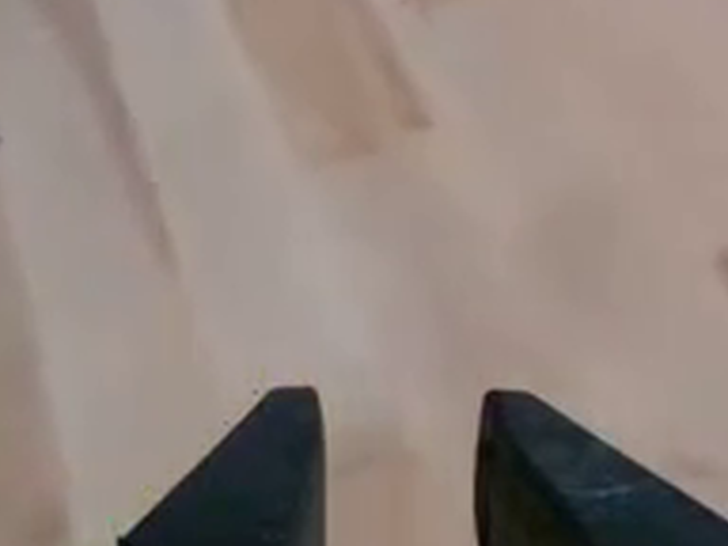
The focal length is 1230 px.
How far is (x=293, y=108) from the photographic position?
15.13 inches

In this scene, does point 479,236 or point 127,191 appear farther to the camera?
point 127,191

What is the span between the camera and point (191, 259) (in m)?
0.359

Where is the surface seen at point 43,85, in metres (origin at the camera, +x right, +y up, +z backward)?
(-0.111, 0.065, -0.422)

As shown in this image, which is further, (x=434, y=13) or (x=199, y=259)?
(x=434, y=13)

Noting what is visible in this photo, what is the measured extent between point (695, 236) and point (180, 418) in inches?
5.61

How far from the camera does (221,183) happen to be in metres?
0.373

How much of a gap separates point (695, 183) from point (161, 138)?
165mm

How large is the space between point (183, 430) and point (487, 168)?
0.367ft

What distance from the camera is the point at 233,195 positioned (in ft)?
1.213

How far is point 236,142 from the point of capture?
38.3 centimetres

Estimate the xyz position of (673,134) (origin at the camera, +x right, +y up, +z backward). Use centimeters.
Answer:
(8.4, 3.8, -34.2)

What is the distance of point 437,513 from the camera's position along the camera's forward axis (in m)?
0.294

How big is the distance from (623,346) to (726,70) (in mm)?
94

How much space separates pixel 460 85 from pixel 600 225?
6.9 centimetres

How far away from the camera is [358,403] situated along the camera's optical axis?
31.7cm

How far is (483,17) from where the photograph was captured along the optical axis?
387 mm

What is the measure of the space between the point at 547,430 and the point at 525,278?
231 millimetres

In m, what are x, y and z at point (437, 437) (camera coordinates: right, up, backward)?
(0.018, -0.040, -0.306)

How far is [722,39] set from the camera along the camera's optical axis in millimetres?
358

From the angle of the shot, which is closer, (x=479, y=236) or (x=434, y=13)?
(x=479, y=236)
